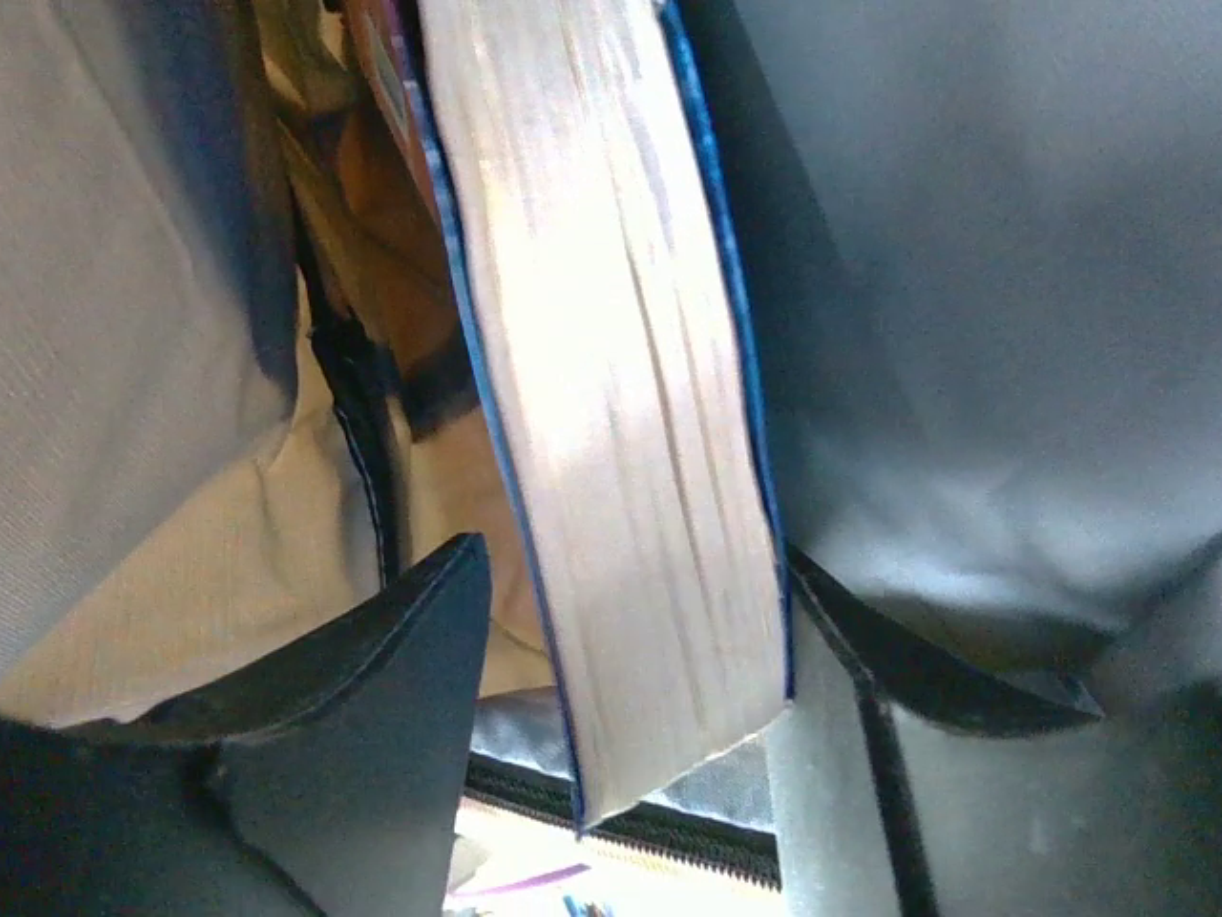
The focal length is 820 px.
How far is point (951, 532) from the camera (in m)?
0.131
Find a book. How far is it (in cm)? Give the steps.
Location: (554, 109)
Edge pixels: (487, 410), (749, 340)
Span in the image = √((749 − 487)² + (410 − 340)²) = 271 px
Actual span ≈ 3.4 cm
Distance from the camera = focal length × actual span / span in the image = 820 × 3.4 / 271 = 10.3 cm
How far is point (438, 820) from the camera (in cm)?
10.5
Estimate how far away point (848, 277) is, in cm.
11.7
